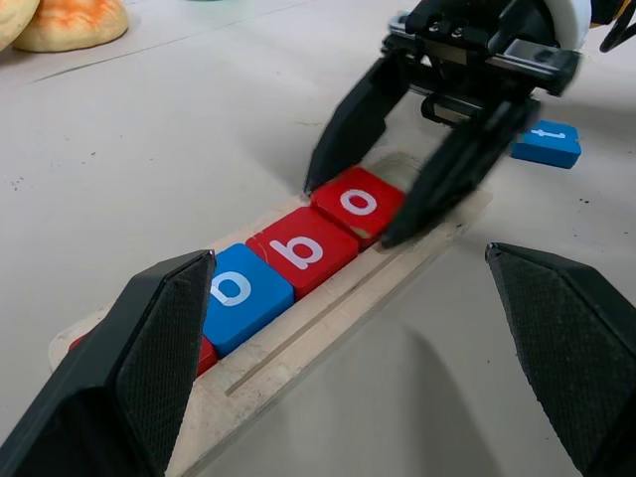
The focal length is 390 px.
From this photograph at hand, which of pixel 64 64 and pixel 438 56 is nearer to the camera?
pixel 438 56

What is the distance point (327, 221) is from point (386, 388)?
6.7 cm

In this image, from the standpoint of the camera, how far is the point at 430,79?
17.7 cm

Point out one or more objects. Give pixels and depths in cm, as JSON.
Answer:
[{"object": "wooden tray", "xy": [328, 318], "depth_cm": 13.2}]

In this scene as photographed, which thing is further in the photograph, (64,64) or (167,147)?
(64,64)

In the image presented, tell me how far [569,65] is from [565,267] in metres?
0.09

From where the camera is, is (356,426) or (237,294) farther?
(237,294)

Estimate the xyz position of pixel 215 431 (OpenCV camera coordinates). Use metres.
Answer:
(-0.029, 0.053, 0.106)

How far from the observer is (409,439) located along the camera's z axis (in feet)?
0.35

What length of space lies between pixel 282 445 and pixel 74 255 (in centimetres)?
11.3

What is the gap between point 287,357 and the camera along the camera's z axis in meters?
0.12

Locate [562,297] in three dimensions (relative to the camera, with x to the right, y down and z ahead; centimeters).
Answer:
(4.5, 1.1, 7.2)

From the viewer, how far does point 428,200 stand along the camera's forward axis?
14.2 centimetres

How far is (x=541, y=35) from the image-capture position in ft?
0.49

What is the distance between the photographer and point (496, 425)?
0.11 metres

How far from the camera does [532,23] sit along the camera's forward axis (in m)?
0.14

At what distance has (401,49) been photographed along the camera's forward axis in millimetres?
167

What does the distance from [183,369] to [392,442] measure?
2.44 inches
